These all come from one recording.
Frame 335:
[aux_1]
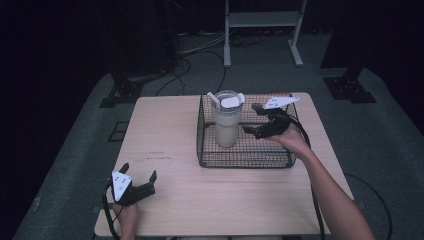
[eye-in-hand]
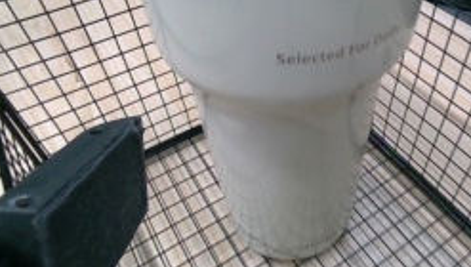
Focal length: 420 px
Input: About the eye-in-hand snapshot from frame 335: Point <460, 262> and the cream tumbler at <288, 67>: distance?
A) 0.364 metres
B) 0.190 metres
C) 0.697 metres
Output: B
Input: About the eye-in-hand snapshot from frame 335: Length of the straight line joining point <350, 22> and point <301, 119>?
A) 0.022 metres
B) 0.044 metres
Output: B
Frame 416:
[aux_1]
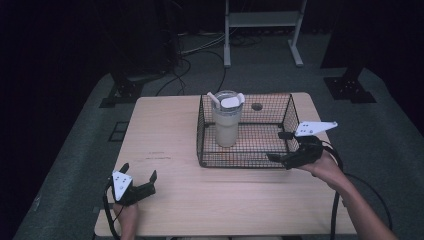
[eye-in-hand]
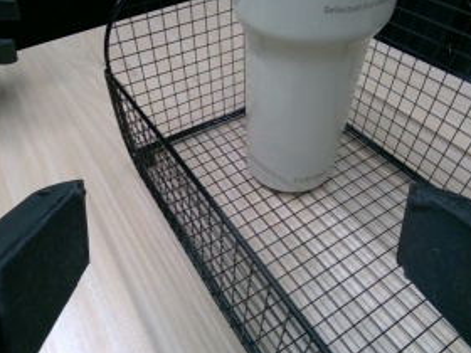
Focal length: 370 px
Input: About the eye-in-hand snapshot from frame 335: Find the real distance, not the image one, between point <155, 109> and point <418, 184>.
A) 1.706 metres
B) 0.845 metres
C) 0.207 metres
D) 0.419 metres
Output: C
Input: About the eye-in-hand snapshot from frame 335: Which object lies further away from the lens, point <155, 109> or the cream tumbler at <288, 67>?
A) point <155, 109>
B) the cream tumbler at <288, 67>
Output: A
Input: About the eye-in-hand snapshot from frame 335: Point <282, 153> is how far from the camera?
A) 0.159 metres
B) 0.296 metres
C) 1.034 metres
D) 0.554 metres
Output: A
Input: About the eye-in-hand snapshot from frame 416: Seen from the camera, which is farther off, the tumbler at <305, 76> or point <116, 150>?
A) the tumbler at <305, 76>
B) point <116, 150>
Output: B
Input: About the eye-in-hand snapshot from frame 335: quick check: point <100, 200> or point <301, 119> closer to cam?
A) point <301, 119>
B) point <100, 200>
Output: B
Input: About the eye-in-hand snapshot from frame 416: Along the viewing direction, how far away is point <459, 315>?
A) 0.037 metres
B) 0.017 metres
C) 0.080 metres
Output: C
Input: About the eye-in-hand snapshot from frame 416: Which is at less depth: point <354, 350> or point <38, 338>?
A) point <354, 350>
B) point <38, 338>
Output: B
